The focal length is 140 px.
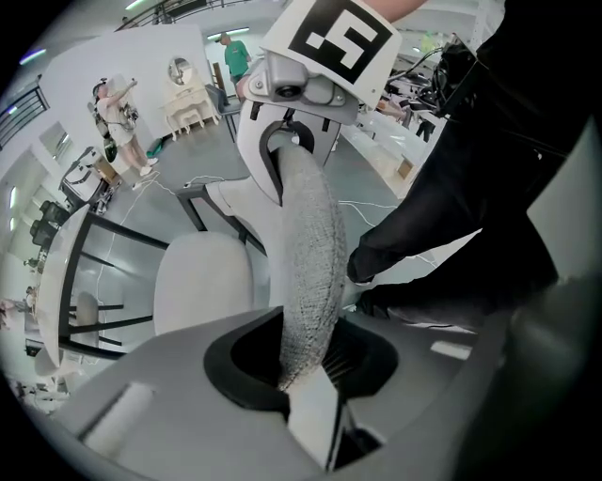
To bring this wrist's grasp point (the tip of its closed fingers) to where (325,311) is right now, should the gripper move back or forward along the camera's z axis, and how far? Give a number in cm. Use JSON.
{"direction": "back", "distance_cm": 3.0}

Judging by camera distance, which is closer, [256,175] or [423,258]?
[256,175]

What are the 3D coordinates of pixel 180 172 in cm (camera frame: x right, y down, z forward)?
(-154.6, -89.3, 149.1)

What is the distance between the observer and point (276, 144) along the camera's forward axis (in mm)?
1649

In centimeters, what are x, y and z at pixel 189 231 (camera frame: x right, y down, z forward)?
(-91.8, -5.9, 106.7)

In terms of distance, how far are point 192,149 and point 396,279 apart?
3.082 m

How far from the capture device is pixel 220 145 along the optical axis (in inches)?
68.20

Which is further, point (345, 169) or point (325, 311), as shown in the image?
point (345, 169)

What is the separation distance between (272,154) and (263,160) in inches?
0.78

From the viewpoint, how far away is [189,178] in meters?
1.407

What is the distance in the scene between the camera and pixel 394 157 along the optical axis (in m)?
1.292

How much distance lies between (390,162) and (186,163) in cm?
263.1

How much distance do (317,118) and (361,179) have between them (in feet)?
4.642

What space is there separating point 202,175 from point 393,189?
6.917 ft

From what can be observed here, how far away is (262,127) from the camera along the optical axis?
100 mm

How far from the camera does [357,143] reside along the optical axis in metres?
1.676

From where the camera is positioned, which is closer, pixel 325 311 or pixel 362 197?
pixel 325 311

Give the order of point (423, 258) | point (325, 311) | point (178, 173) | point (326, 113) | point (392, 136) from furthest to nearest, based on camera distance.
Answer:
point (178, 173) > point (392, 136) > point (423, 258) > point (326, 113) > point (325, 311)

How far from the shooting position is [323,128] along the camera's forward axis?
11.4cm

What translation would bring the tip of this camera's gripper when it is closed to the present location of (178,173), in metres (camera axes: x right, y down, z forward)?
(-1.583, -0.936, 1.377)

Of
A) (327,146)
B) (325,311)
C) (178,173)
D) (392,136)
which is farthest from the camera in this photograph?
(178,173)

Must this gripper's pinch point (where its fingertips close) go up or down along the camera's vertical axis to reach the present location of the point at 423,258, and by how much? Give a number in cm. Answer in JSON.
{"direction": "down", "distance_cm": 11.3}

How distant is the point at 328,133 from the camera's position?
116 mm

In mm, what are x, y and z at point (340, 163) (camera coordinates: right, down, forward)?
(503, -815, 1395)

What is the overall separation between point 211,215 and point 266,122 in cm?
127.2

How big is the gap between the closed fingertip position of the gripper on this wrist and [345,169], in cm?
155.3

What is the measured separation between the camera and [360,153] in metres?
1.508
